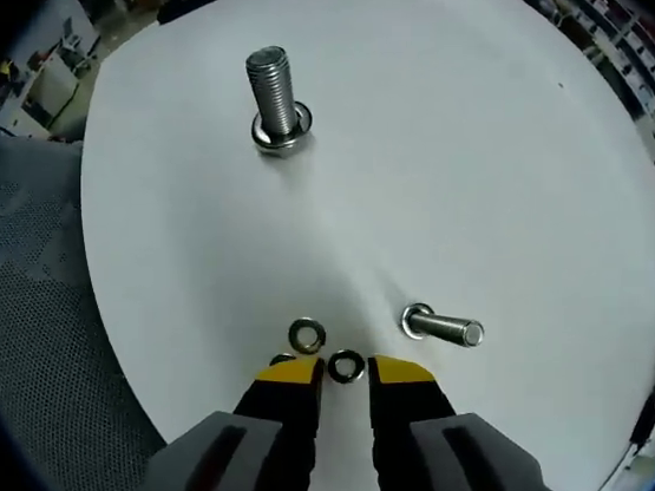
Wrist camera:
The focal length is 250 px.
Camera distance of the point at (274, 336) in cm? Digits only. 12.4
Camera distance of the point at (394, 57) in cm? Digits only. 16.8
Camera distance of the point at (264, 231) in cm? Digits only. 13.5
Camera distance of the point at (450, 255) in cm? Digits only. 13.3
